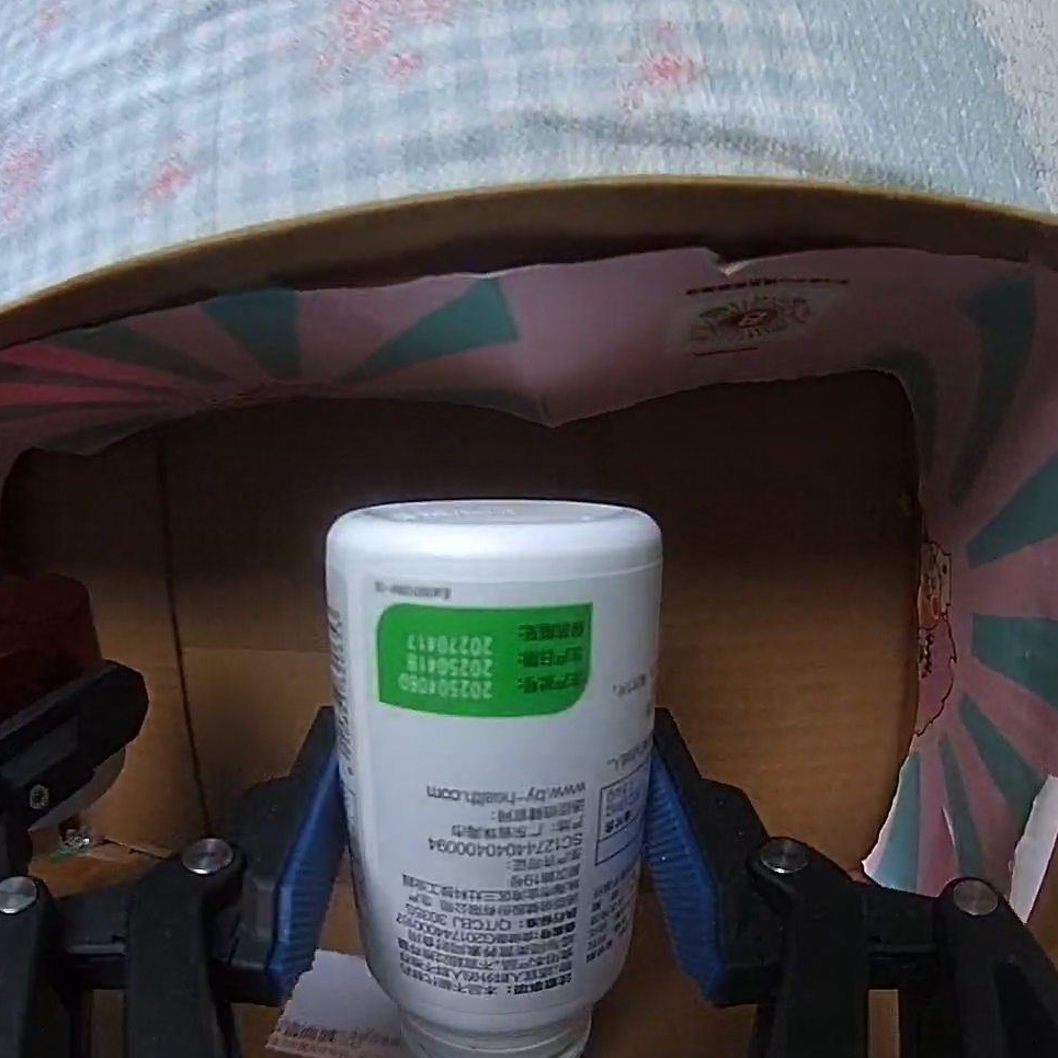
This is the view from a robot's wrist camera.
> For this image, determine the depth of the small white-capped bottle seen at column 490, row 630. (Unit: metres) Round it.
The depth of the small white-capped bottle seen at column 490, row 630 is 0.08 metres.
